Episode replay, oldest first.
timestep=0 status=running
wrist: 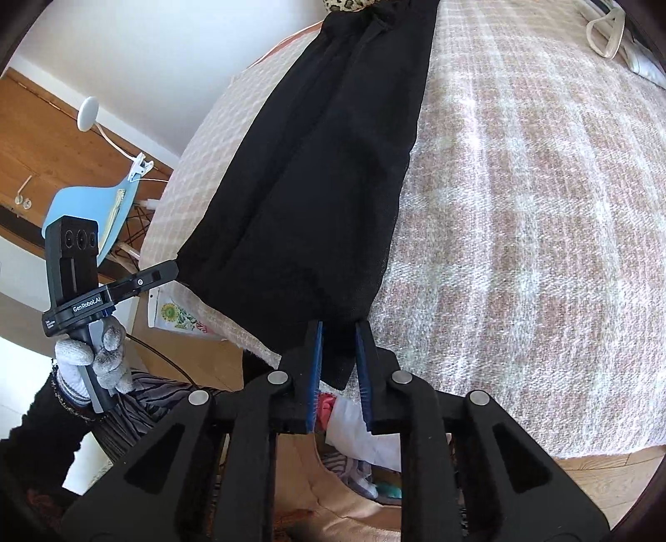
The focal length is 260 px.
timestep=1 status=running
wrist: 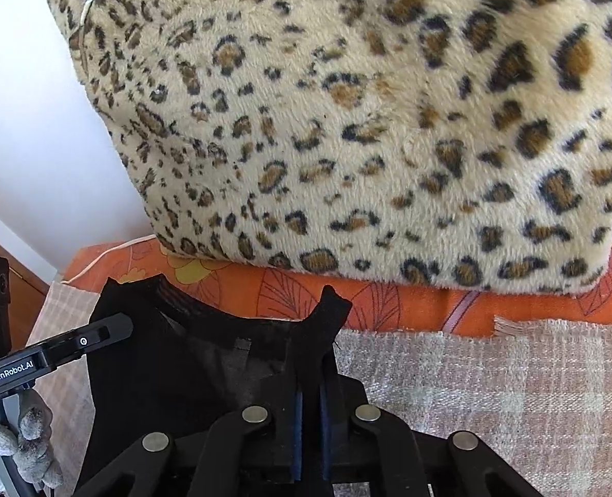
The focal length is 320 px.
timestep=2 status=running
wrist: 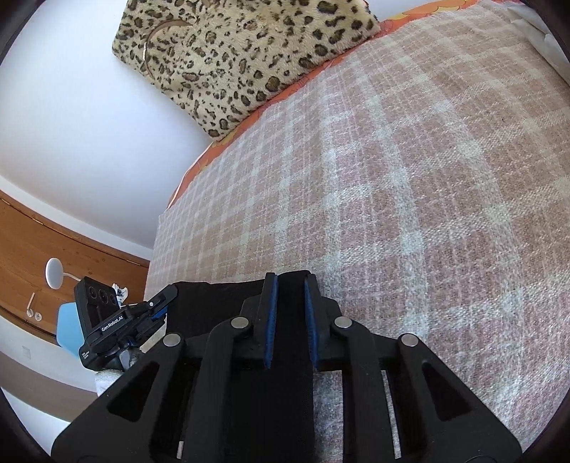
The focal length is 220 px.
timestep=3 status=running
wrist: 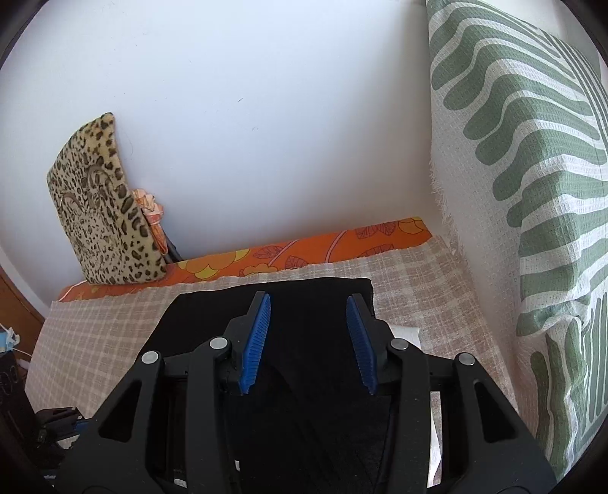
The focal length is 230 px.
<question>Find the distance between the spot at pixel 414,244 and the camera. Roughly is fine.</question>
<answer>0.33 metres or so.</answer>
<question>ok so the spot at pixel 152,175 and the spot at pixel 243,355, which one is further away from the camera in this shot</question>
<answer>The spot at pixel 152,175 sits farther back.</answer>
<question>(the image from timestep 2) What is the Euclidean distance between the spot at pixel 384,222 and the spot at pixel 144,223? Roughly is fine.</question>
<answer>About 1.28 metres, straight-line.</answer>
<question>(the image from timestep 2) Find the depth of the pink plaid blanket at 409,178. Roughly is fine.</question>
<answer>Depth: 0.11 metres.</answer>
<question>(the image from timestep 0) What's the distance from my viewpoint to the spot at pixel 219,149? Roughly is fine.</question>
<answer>Roughly 0.36 metres from the viewpoint.</answer>
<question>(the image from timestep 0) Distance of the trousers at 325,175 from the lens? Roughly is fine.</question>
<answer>It's roughly 0.16 metres from the lens.</answer>
